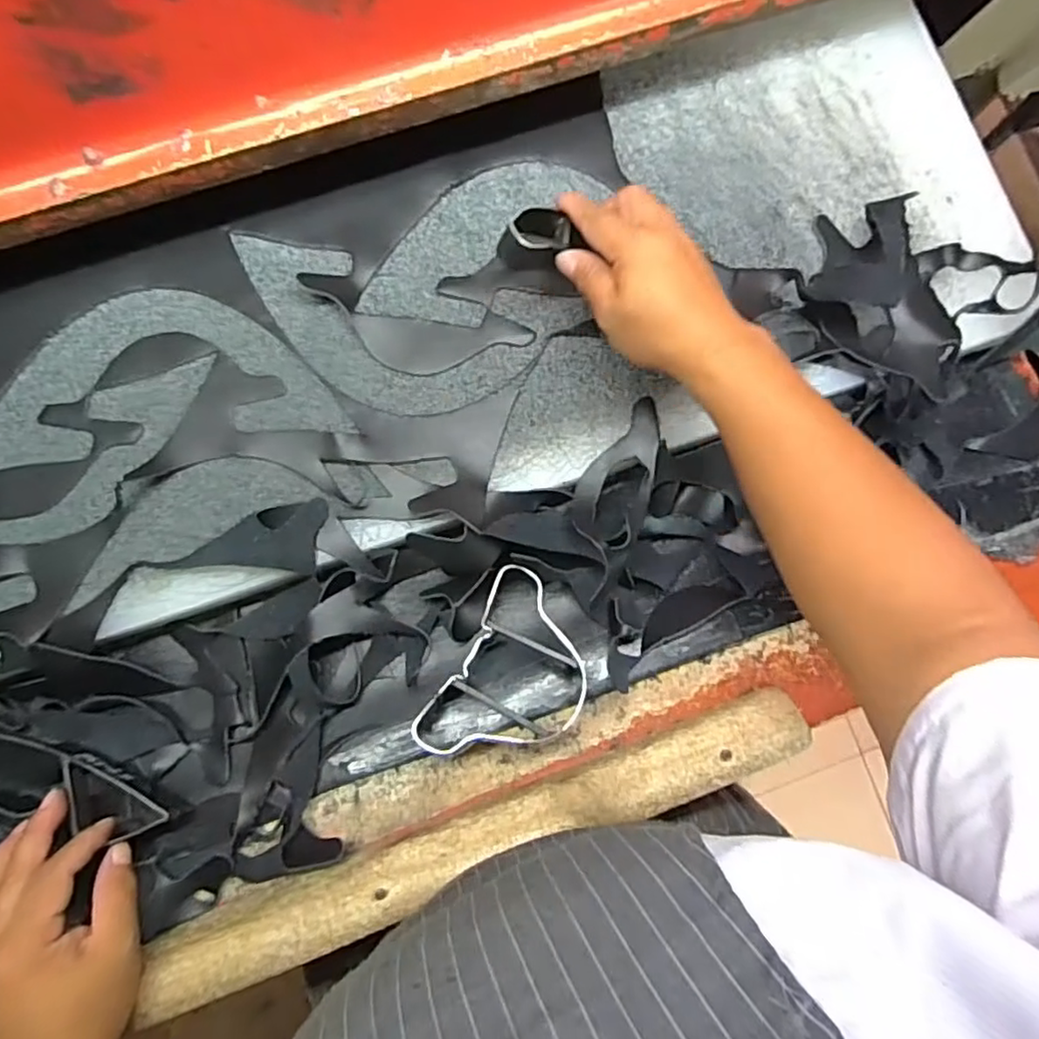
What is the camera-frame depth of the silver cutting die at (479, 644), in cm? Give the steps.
Opposite edges: (536, 572), (431, 756)
Physical size across the line of sight ≈ 14.3 cm
Size in pixels = √((536 - 431)² + (756 - 572)²) = 212 px
Focal length ≈ 650 px
Depth = focal length · physical size / size in pixels = 650 · 14.3 / 212 = 43.8 cm
